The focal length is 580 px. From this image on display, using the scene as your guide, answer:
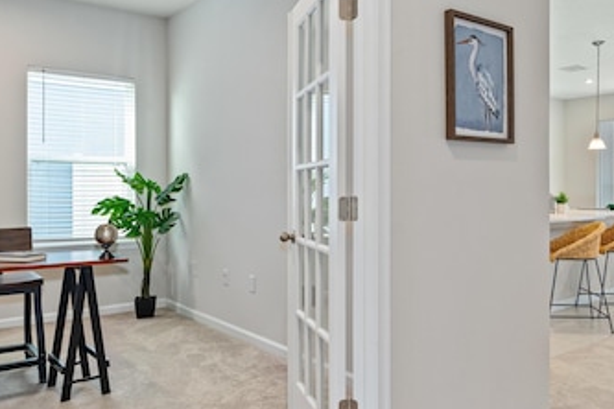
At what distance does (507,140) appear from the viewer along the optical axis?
2321 mm

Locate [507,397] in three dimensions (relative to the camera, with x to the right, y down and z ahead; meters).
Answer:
(0.86, 0.81, 2.38)

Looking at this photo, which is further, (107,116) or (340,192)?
(107,116)

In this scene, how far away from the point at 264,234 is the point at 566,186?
7748mm

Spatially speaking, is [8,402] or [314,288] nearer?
[314,288]

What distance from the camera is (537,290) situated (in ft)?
8.21

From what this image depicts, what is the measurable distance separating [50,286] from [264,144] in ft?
7.84

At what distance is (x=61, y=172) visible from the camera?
5230 millimetres

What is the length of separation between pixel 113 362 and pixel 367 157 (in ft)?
8.70

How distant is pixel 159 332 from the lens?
4637mm

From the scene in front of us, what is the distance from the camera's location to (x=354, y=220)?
6.63 ft

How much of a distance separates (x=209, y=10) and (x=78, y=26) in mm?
1229

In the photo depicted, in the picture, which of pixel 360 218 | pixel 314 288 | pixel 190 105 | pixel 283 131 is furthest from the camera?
pixel 190 105

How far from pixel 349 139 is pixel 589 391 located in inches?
83.3

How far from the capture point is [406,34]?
2.02 metres

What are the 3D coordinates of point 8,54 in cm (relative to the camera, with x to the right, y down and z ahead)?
(-239, -122, 495)

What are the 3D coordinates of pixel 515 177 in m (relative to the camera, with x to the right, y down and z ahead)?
(0.90, -0.12, 2.40)

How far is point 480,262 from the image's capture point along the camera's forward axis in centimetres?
226

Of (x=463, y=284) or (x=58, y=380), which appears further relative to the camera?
(x=58, y=380)

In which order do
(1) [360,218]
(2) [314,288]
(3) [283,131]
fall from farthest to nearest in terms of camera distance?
(3) [283,131]
(2) [314,288]
(1) [360,218]

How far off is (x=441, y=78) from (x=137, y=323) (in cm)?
373

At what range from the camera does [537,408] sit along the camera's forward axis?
252cm

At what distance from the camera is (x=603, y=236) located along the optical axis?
5.05m
